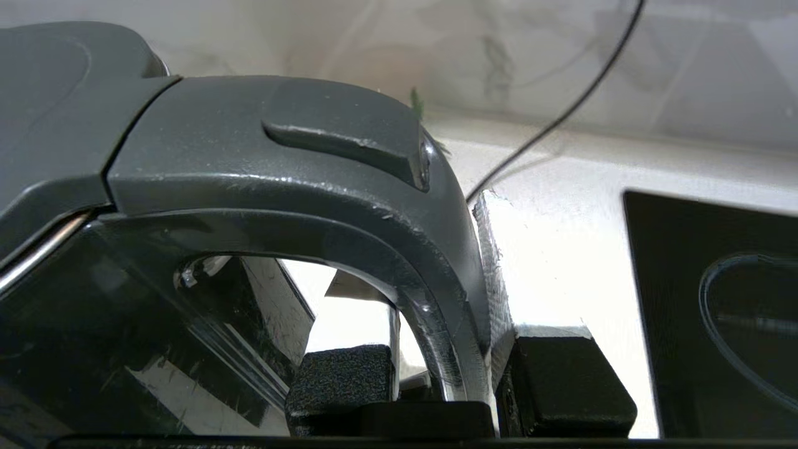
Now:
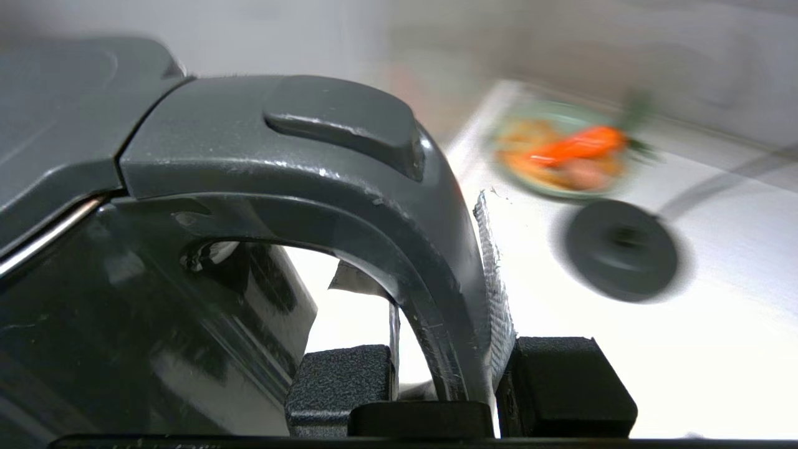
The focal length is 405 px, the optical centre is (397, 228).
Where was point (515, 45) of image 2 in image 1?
[277, 72]
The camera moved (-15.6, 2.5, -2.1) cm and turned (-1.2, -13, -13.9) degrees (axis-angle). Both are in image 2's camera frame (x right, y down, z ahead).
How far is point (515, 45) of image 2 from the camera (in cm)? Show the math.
In image 1: (277, 72)
Lens distortion: small
Corrected for the turn = (277, 72) rotated by (1.2, 13, 13.9) degrees = (411, 54)
Shift in x = 411 - 515 = -104 px
Pixels from centre = 411 - 397 = 14 px
Depth = (focal length * move right - pixels from centre * move ahead) / shift = (405 * (-15.6) - 14 * (-2.1)) / (-104) = (-6318 - (-29.4)) / (-104) = -6288.6 / (-104) = 60.5 cm
